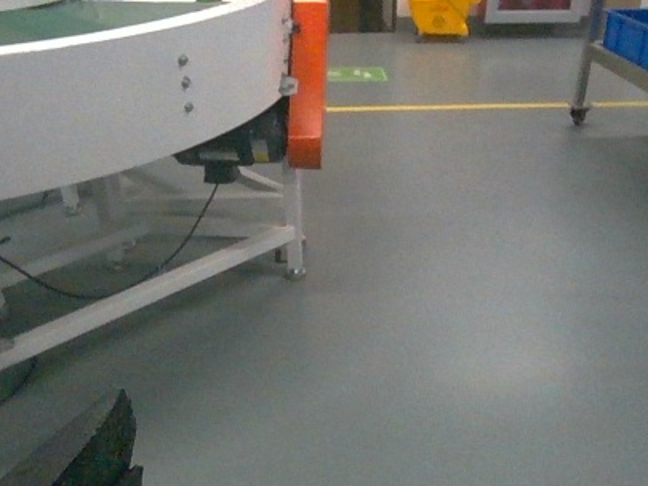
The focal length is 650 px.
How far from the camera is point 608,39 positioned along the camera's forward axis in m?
2.791

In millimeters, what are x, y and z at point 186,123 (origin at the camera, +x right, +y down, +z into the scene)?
(-263, -230, 1259)

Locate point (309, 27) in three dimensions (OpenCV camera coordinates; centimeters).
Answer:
(-3.3, -51.8, 156.3)

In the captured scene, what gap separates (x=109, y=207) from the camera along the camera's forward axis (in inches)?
76.22

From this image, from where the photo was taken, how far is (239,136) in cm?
159.8

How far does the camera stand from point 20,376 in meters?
1.615

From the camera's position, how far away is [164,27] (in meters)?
1.153

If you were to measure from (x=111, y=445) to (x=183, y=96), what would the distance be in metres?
1.200

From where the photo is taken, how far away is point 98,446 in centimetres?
9.0

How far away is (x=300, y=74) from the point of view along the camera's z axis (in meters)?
1.577

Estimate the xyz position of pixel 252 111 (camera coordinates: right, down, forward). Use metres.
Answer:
(-0.155, -0.287, 1.420)

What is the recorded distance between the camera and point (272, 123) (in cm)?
158.6

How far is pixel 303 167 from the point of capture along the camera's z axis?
5.318 ft
